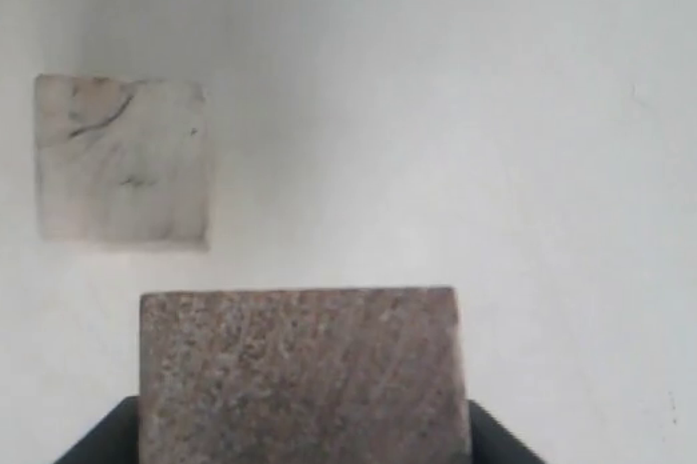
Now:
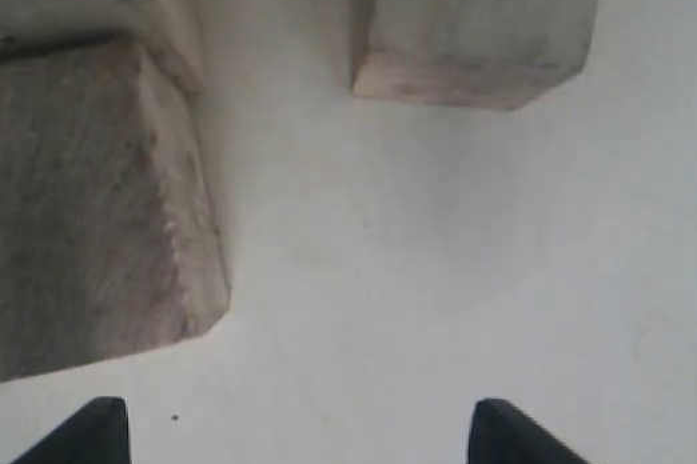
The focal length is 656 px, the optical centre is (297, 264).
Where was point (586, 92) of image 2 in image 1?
[262, 235]
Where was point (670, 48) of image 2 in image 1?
[321, 197]
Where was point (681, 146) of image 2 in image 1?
[338, 268]
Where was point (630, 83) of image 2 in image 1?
[295, 225]
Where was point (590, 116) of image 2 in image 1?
[268, 252]
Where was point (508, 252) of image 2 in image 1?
hidden
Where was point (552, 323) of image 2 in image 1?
hidden
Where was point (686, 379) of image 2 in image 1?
hidden
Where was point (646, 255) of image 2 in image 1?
hidden
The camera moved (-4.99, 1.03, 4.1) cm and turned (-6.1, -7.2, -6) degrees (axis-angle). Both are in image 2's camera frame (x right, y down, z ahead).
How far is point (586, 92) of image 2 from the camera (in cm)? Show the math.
In image 1: (262, 235)
Lens distortion: small
With the camera's turn undone = (262, 235) rotated by (6.1, 7.2, 6) degrees = (352, 165)
Shift in x = 352 − 586 = -234 px
Pixels from centre = 352 − 297 = 55 px
Depth = (focal length × move right − pixels from centre × move ahead) ÷ shift = (656 × (-4.99) − 55 × 4.1) ÷ (-234) = (-3273.44 − 225.5) ÷ (-234) = -3498.94 ÷ (-234) = 15.0 cm
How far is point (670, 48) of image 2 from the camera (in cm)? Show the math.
In image 1: (321, 197)
Lens distortion: small
With the camera's turn undone = (321, 197) rotated by (6.1, 7.2, 6) degrees = (416, 131)
Shift in x = 416 − 670 = -254 px
Pixels from centre = 416 − 297 = 119 px
Depth = (focal length × move right − pixels from centre × move ahead) ÷ shift = (656 × (-4.99) − 119 × 4.1) ÷ (-254) = (-3273.44 − 487.9) ÷ (-254) = -3761.34 ÷ (-254) = 14.8 cm
